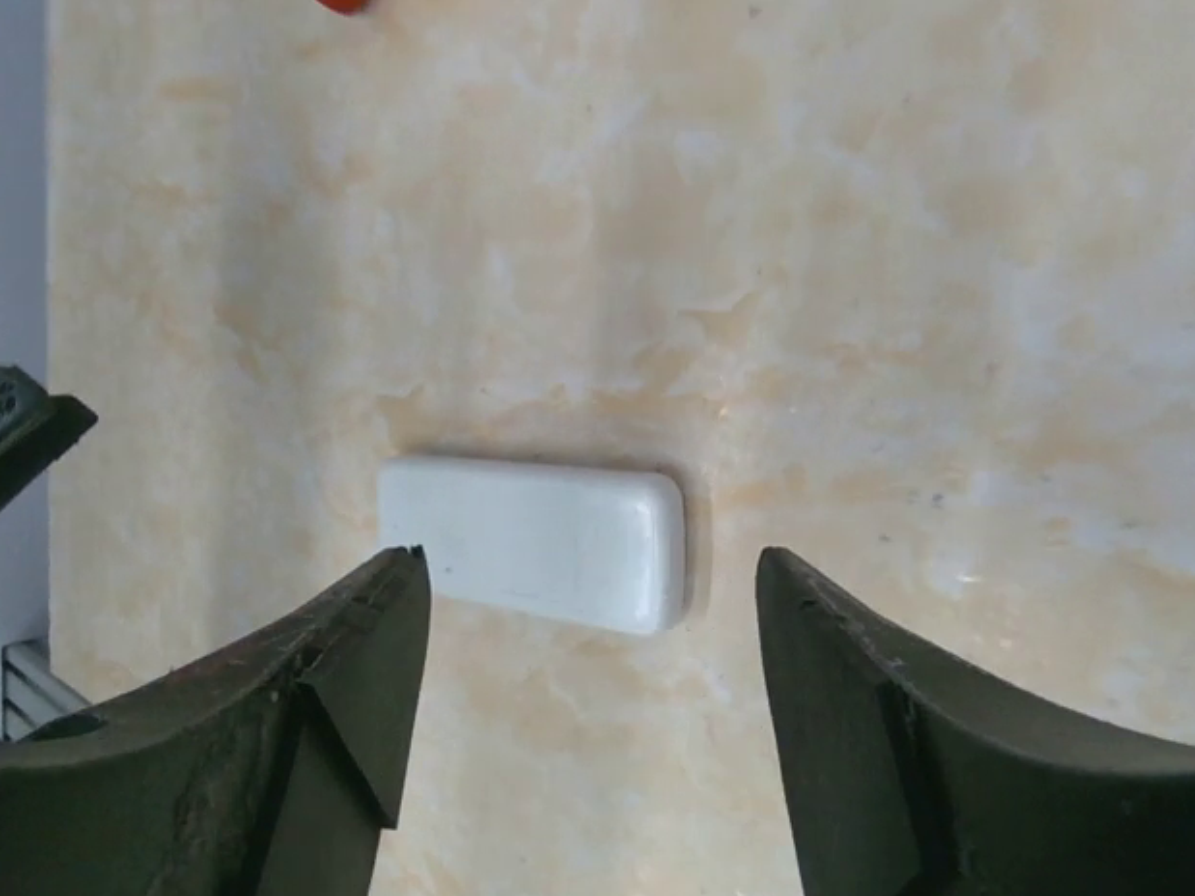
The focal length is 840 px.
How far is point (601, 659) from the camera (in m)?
0.306
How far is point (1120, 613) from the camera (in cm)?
21.3
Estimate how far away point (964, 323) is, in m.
0.227
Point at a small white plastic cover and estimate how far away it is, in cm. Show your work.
Position in the image: (555, 541)
Opposite edges: (526, 610), (537, 466)
Span in pixels = √((537 − 526)² + (610 − 466)²) = 144 px
Physical span ≈ 5.2 cm
Depth = focal length × physical span ÷ span in pixels = 840 × 5.2 ÷ 144 = 30.3 cm
